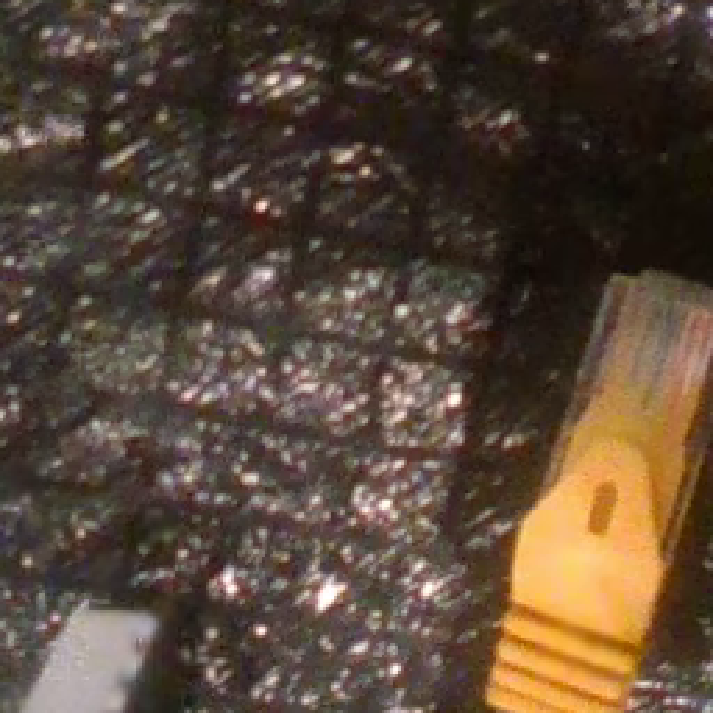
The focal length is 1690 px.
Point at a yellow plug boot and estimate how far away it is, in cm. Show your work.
Position in the image: (597, 544)
Edge pixels: (512, 592), (648, 634)
Size in pixels = √((648 − 512)² + (634 − 592)²) = 142 px
Physical size ≈ 1.1 cm
Distance from the camera = focal length × physical size ÷ size in pixels = 1690 × 1.1 ÷ 142 = 13.1 cm
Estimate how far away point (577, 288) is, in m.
0.141
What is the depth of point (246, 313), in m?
0.140
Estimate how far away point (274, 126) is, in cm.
13.5
